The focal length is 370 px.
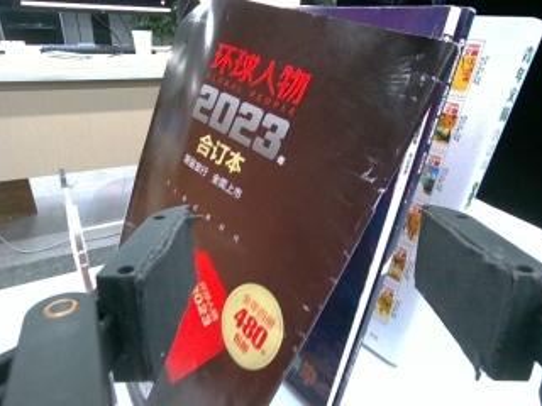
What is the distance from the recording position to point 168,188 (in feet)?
0.832

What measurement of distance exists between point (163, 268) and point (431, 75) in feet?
0.447

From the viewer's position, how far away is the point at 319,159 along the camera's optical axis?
0.183 meters

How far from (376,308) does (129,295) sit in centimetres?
27.0

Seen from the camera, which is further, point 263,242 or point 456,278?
point 263,242

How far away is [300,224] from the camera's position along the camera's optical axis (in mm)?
184

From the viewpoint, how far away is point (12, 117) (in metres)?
1.251

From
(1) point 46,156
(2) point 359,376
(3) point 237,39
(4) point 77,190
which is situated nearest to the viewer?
(3) point 237,39

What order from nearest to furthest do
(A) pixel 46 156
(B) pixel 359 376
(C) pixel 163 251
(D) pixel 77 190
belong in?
1. (C) pixel 163 251
2. (B) pixel 359 376
3. (A) pixel 46 156
4. (D) pixel 77 190

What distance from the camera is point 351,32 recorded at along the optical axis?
0.586 ft

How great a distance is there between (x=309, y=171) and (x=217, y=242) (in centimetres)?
7.1

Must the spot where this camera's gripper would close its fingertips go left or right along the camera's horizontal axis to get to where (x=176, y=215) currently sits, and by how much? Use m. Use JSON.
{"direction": "left", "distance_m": 0.035}

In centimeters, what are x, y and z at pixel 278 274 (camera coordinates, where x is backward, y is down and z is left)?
(-18.9, 3.7, -0.4)

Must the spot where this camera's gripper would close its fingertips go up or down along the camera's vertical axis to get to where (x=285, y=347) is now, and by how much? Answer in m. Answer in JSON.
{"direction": "down", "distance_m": 0.064}

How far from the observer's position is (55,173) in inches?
55.08

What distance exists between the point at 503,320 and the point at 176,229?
7.1cm

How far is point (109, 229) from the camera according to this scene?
1.675m

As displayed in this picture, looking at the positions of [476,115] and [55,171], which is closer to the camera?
[476,115]

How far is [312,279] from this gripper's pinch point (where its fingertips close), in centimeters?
7.1

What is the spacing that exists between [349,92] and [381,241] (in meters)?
0.085

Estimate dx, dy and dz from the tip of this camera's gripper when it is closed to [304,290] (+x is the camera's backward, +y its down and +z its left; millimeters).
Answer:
(-65, 35, -5)

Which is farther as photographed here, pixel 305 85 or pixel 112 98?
pixel 112 98

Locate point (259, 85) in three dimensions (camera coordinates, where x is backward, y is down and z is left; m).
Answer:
(-0.212, -0.068, 0.006)

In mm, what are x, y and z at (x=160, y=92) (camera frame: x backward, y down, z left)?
(-283, -85, 85)

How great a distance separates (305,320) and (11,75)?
1410 millimetres

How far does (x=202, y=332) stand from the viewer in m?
0.217

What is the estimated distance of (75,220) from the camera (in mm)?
232
